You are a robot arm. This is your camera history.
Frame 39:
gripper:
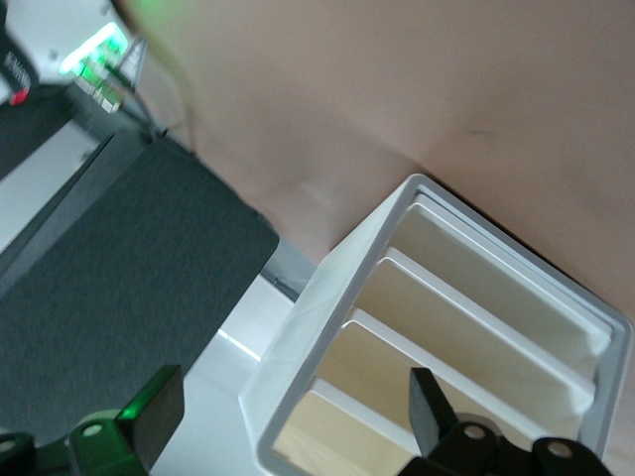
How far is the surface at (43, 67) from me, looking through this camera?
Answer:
41.2 centimetres
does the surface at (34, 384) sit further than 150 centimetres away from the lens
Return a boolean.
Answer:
true
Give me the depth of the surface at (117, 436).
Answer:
10.1 centimetres
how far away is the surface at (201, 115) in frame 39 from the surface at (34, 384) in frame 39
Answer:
236.8 centimetres
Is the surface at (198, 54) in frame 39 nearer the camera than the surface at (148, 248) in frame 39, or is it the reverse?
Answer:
the surface at (198, 54) in frame 39
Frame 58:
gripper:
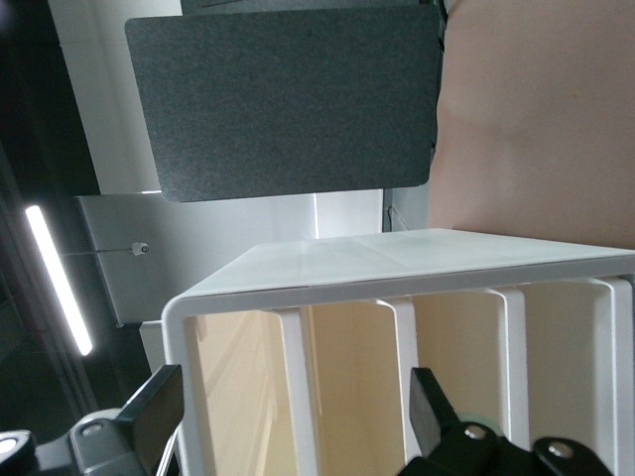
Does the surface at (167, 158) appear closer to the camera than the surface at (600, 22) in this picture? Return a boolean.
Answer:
false
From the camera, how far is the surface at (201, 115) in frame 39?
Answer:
54.9 centimetres
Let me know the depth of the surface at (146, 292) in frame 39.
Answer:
248.6 centimetres
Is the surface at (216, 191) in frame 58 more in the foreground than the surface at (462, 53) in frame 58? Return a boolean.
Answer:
false
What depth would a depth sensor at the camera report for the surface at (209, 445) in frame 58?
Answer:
23.8 centimetres
